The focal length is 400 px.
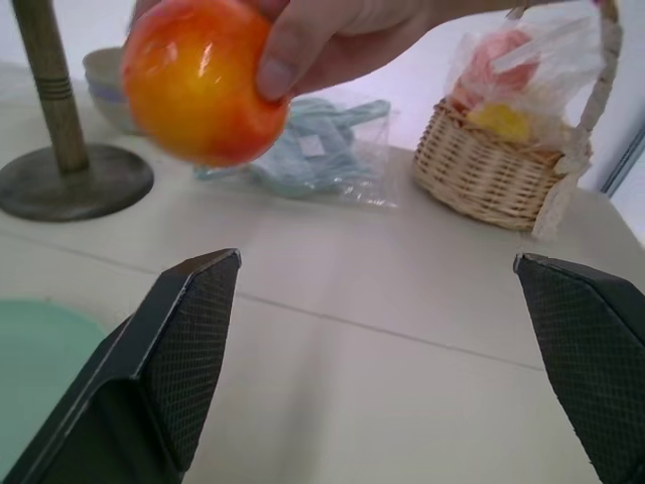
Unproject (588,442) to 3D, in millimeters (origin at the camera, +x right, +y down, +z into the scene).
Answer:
(50, 37, 74)

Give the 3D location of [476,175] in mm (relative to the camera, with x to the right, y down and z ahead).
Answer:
(186, -78, 471)

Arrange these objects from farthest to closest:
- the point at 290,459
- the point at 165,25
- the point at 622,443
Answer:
the point at 290,459 → the point at 165,25 → the point at 622,443

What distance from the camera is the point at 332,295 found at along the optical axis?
0.37 meters

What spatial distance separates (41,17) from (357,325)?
376 mm

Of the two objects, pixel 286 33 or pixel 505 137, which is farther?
pixel 505 137

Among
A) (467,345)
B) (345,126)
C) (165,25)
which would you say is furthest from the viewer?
(345,126)

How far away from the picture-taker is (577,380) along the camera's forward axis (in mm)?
77

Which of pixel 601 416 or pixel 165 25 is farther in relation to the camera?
pixel 165 25

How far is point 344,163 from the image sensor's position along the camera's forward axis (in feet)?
1.63

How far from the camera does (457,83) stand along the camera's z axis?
50.2 centimetres

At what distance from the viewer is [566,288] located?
81mm

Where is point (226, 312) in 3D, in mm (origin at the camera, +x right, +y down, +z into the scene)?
(-22, 16, 94)

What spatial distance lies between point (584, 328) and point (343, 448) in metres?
0.22

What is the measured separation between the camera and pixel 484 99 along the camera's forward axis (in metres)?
0.46

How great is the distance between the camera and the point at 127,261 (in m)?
0.37

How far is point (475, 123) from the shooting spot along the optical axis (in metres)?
0.47

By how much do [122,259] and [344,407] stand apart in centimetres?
24.0

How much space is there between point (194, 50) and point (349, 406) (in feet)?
0.81

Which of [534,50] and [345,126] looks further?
[345,126]

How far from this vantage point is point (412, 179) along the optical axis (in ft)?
1.84

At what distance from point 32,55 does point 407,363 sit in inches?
16.63

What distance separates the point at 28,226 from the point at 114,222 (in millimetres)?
77
